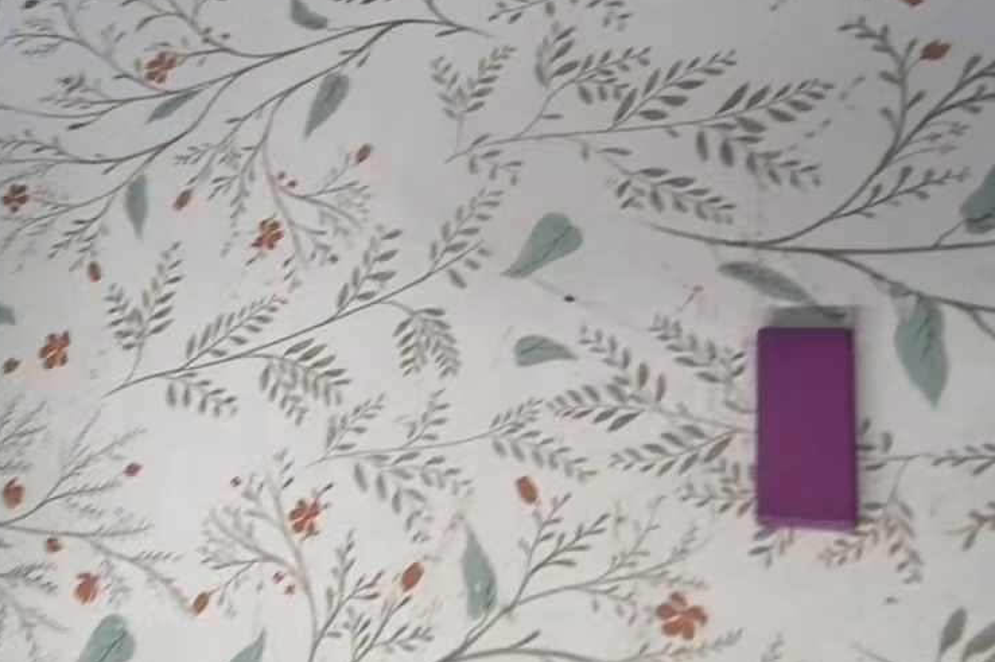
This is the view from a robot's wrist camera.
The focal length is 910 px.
Let me know the length of the purple block at pixel (801,409). No need to be exact. 60 mm.
Do you know how wide the purple block at pixel (801,409) is? No need to be exact. 29 mm.
How far from the camera would you say the purple block at pixel (801,409) is? No need to be exact. 289 mm.
